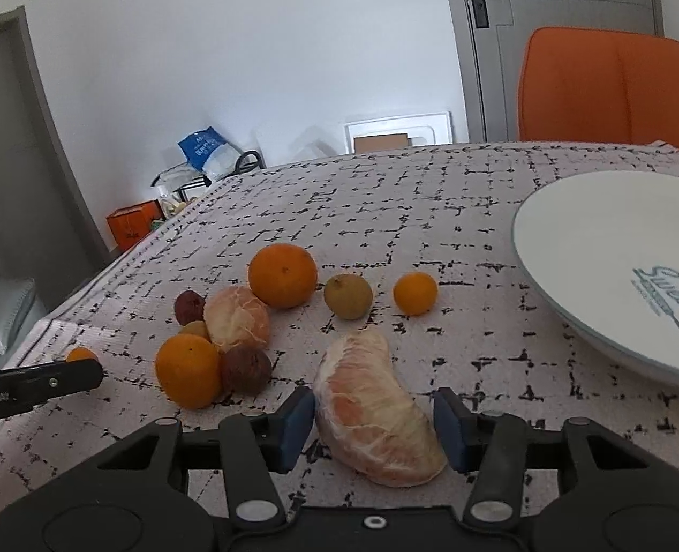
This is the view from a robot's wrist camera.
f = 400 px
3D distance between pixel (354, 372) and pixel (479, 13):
1.65 metres
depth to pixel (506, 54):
1.32 metres
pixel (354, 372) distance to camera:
0.13 metres
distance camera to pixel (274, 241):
0.34 metres
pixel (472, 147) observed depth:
0.45 metres
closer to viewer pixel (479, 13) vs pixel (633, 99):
pixel (633, 99)
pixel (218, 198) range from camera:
0.51 metres
